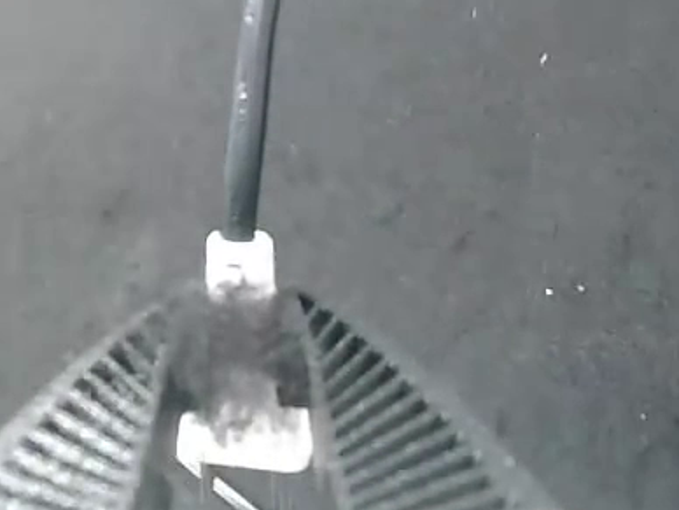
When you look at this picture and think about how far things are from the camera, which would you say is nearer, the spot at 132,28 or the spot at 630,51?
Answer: the spot at 630,51
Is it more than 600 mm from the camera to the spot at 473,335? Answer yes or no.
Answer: no
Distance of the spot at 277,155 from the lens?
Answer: 301 mm
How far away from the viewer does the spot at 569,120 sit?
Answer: 258 mm
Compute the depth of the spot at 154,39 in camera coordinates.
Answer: 367 mm
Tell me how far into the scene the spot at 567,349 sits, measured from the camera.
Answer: 225 mm
